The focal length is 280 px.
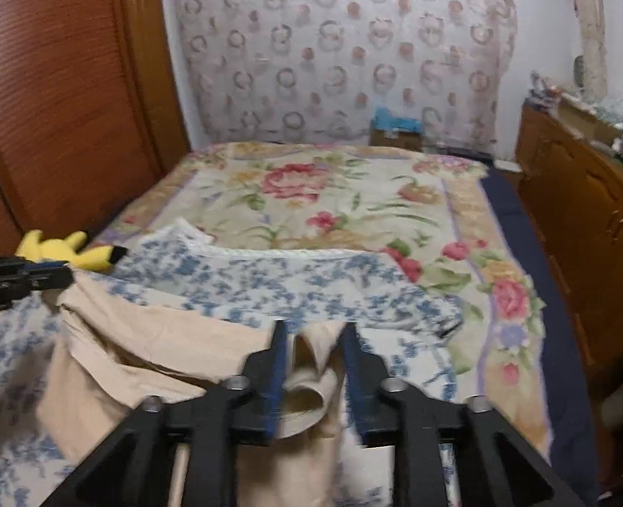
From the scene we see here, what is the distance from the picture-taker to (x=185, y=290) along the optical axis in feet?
1.976

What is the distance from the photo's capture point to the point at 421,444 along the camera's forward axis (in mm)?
51

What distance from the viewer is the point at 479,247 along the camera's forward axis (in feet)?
2.163

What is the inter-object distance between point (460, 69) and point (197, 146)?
203.5 cm

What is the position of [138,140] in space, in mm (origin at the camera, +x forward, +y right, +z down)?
(1022, -770, -503)

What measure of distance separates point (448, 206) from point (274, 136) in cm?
148.2

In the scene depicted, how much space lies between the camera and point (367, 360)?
90 mm

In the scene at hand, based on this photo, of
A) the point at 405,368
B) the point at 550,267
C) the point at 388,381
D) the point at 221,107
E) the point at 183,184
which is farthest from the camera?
the point at 221,107

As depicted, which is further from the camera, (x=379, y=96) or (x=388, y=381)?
(x=379, y=96)

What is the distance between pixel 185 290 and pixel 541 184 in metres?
1.757

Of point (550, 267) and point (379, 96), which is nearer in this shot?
point (550, 267)

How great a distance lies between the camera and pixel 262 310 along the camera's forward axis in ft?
1.655

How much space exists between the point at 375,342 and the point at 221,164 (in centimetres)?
115.7

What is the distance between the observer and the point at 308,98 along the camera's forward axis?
5.513 feet

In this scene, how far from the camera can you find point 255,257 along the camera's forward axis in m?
0.689

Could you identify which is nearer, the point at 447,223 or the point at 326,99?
the point at 447,223

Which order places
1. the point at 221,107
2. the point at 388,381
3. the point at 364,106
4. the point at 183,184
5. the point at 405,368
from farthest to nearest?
1. the point at 221,107
2. the point at 364,106
3. the point at 183,184
4. the point at 405,368
5. the point at 388,381

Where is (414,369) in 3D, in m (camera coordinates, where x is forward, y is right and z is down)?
(0.186, 0.076, 0.085)

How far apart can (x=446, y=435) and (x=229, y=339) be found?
17.5 centimetres

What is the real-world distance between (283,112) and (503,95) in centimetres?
149.8

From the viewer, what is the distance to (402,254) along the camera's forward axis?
2.152 feet

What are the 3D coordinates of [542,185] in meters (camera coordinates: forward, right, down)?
(1.167, 1.298, -0.384)

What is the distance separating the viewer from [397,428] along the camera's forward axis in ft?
0.205
